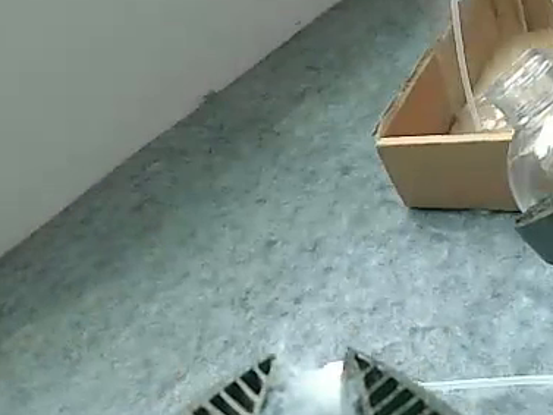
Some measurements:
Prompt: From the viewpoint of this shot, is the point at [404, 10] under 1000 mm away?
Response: Yes.

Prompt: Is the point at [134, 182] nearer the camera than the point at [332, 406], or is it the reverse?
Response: The point at [332, 406].

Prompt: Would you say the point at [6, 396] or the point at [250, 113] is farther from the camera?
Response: The point at [250, 113].

